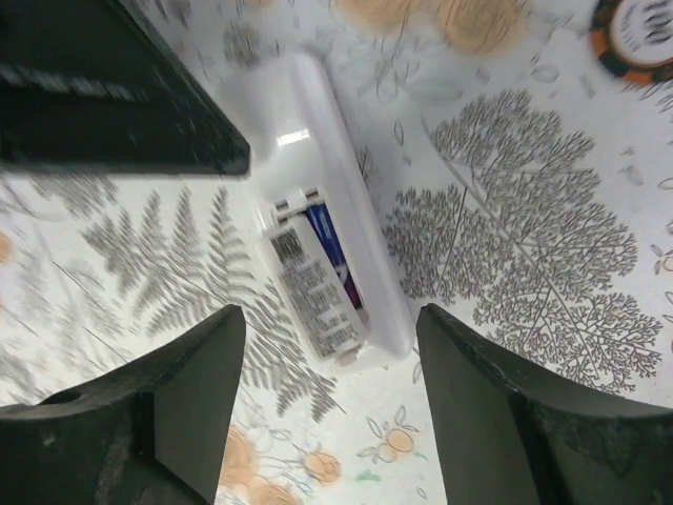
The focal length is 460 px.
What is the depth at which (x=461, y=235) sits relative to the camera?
18.6 cm

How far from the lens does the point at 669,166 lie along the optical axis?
0.531 feet

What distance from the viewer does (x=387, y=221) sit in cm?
19.3

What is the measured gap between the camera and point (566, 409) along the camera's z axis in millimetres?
63

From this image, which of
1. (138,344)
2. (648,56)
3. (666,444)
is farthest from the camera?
(138,344)

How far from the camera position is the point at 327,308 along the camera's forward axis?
0.587ft

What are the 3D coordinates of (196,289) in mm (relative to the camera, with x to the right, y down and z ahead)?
(-70, 19, 225)

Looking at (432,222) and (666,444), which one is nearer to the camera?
(666,444)

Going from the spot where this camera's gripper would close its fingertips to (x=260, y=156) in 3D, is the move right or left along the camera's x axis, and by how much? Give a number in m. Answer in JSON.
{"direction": "left", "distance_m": 0.028}

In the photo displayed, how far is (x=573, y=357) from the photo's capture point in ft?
0.601

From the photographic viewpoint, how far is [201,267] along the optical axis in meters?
0.222

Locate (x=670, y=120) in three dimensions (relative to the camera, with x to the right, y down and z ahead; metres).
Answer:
(0.117, -0.046, 0.159)

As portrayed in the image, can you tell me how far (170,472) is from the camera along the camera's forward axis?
0.083 m

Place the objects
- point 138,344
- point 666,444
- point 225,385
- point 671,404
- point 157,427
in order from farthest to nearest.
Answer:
point 138,344
point 671,404
point 225,385
point 157,427
point 666,444

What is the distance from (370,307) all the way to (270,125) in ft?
0.264

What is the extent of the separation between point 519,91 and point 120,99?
13.7 centimetres

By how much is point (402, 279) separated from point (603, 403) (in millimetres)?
129

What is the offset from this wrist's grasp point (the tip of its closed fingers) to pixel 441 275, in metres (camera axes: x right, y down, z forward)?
(0.046, -0.010, 0.042)

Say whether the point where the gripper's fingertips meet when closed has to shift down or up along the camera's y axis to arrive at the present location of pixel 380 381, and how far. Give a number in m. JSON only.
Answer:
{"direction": "down", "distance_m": 0.039}

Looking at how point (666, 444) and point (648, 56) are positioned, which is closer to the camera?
point (666, 444)

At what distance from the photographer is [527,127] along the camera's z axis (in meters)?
0.172

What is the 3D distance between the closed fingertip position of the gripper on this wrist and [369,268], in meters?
0.036

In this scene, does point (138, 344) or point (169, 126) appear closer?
point (169, 126)

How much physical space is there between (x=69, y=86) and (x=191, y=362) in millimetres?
80

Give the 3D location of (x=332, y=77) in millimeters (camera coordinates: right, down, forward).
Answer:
(-2, -72, 188)

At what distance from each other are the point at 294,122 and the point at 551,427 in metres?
0.144

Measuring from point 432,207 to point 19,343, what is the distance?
0.830 ft
